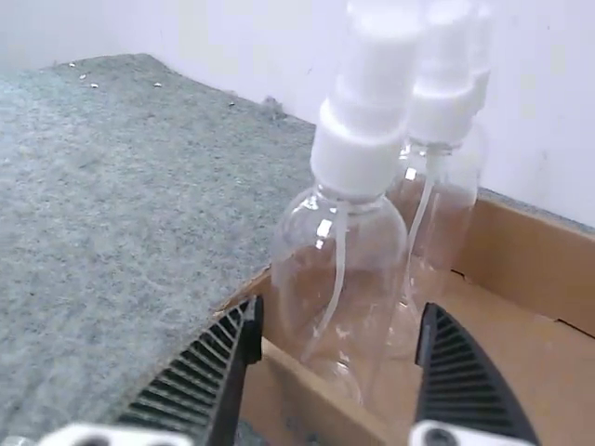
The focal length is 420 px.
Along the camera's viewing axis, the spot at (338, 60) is 38.4 cm out.
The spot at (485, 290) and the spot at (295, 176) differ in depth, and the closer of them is the spot at (485, 290).
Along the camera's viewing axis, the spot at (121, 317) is 20.4 cm out.
